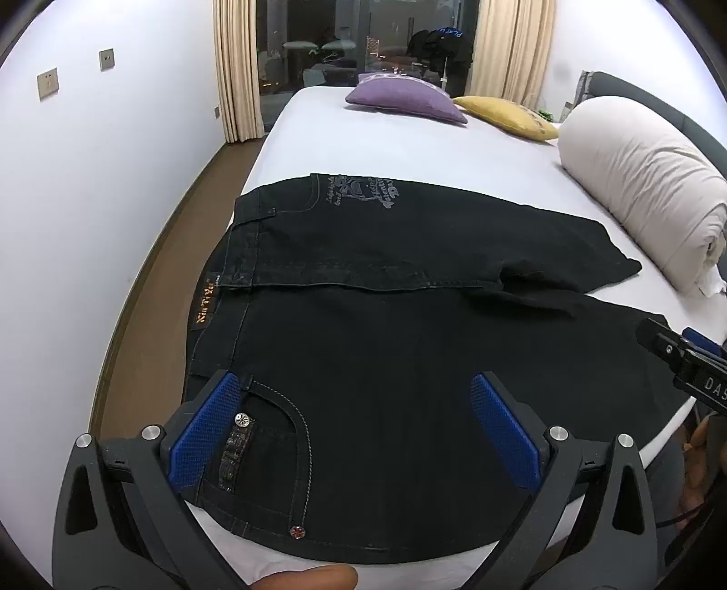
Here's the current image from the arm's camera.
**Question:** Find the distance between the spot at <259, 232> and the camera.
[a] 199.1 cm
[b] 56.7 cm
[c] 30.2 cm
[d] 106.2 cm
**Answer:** [c]

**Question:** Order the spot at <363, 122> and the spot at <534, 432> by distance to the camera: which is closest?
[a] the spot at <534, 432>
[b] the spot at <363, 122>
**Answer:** [a]

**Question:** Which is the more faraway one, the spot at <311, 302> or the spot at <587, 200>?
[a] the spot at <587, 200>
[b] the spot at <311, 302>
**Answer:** [a]

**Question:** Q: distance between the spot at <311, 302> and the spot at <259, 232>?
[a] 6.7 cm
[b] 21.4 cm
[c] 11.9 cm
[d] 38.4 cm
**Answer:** [c]

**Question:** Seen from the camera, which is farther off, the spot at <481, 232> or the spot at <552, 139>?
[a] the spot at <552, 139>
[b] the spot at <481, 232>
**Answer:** [a]

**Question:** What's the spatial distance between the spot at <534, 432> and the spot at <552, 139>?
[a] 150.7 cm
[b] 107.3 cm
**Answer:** [a]

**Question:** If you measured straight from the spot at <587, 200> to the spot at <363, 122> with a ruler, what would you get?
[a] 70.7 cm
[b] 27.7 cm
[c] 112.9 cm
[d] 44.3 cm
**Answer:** [a]

